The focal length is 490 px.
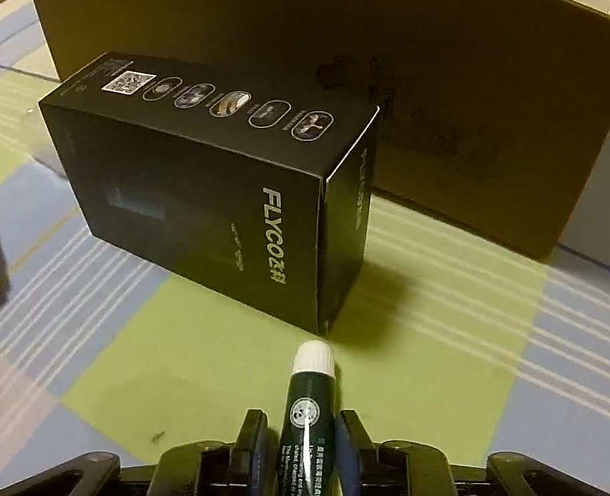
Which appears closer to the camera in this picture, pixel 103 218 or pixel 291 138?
pixel 291 138

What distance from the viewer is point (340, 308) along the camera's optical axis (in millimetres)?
199

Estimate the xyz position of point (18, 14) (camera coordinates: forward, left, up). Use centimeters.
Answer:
(45.7, 31.8, 27.4)

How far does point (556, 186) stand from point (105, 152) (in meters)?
0.17

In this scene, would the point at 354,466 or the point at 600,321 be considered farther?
the point at 600,321

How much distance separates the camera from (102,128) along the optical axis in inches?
6.58

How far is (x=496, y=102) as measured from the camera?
0.567 feet

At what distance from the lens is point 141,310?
0.20 meters

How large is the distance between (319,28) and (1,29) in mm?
442

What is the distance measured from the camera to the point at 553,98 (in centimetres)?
15.8

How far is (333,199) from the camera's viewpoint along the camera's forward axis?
0.14 m

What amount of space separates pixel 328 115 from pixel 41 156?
0.651ft

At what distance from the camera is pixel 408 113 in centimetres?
19.9

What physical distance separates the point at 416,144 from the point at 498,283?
69 mm

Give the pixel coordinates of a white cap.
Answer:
[313,359]

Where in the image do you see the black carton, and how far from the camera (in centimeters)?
(220, 182), 15.6 centimeters

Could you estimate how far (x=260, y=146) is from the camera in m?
0.14

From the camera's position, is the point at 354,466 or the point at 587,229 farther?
the point at 587,229

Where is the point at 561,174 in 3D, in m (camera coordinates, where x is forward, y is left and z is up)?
(0.178, -0.100, 0.031)
